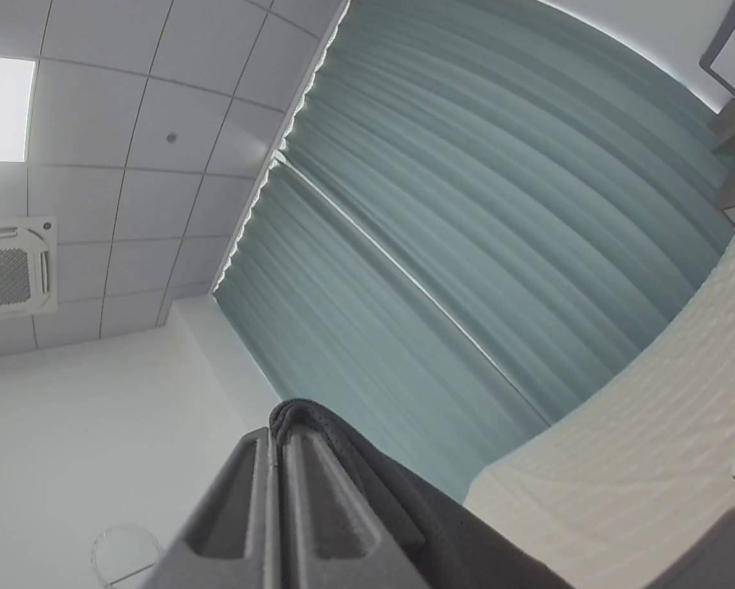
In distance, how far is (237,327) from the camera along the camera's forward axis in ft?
9.950

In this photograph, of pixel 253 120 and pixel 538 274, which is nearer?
pixel 538 274

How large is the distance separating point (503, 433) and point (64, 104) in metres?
3.036

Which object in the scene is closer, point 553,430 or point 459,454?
point 553,430

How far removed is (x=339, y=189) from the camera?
221.1 cm

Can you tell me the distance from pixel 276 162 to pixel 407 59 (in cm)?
126.4

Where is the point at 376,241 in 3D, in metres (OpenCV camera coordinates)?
(0.063, -0.334, 2.130)

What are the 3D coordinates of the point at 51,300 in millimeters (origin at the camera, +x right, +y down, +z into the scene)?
(-2275, 108, 1704)

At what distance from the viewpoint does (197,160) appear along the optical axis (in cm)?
196.1

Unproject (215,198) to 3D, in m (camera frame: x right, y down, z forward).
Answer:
(-1.183, -0.758, 2.345)

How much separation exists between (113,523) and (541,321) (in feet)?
9.515

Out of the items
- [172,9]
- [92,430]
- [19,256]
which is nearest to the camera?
[172,9]

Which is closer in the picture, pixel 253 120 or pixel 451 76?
pixel 451 76

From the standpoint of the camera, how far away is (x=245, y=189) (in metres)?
2.524

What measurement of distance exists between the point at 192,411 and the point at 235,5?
9.728 ft

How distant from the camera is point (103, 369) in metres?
2.164

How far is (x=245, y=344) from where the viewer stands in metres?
2.999

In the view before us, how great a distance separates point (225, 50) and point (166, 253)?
165.1cm

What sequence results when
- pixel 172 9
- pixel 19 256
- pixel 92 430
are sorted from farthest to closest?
pixel 92 430 → pixel 19 256 → pixel 172 9

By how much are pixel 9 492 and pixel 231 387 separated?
1.929 metres

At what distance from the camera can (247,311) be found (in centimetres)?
292.1

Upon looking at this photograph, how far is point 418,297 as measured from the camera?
205.6cm

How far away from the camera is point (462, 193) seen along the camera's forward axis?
1812 millimetres
